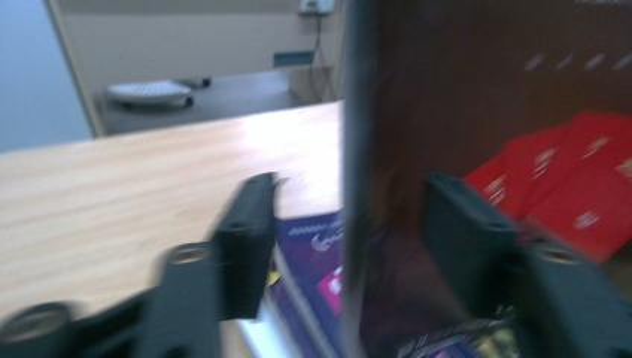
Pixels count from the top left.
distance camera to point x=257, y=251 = 7.5 centimeters
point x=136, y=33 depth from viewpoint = 119.5 centimeters
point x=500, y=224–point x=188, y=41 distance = 146.3 centimeters
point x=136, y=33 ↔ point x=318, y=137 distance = 112.1 centimeters
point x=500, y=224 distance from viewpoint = 6.9 centimeters
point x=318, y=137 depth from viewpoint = 44.2 centimeters
